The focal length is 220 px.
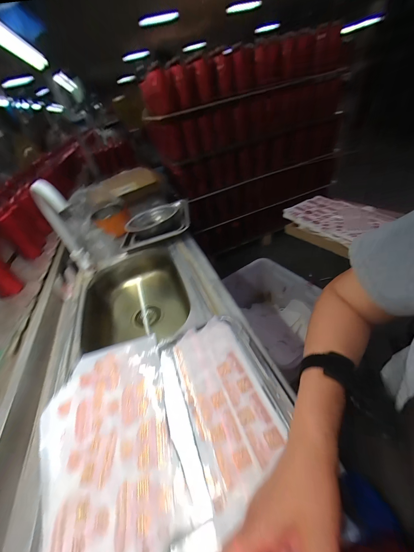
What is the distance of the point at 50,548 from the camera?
0.280 m

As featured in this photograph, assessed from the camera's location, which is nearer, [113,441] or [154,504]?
[154,504]

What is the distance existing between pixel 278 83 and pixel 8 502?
6.828 ft

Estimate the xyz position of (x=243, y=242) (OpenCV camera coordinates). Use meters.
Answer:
(0.294, -0.271, 1.814)

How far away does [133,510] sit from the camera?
29.0cm

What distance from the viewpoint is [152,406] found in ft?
1.291

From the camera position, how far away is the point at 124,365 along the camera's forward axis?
17.45 inches

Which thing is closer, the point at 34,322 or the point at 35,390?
the point at 35,390

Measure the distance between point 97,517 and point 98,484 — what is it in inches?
1.40

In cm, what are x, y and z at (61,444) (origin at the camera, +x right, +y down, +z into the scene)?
(-23.8, 27.5, 36.5)

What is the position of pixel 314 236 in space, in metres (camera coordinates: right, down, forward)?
(0.525, -0.193, 1.093)

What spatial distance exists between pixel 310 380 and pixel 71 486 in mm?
371

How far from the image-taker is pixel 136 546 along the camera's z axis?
0.855 ft

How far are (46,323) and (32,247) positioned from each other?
0.461 meters

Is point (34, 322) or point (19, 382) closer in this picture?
point (19, 382)

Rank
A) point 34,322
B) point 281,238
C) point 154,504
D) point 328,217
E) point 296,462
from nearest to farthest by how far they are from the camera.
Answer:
point 296,462
point 154,504
point 34,322
point 328,217
point 281,238

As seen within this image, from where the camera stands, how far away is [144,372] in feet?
1.418

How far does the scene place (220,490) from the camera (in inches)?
10.92

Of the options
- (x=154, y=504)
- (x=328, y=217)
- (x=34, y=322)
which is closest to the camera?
(x=154, y=504)

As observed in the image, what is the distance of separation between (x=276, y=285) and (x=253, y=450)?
1027 millimetres

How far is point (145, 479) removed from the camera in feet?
1.036

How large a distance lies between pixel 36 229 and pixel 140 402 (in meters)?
1.078

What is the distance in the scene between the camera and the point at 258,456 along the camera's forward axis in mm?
300
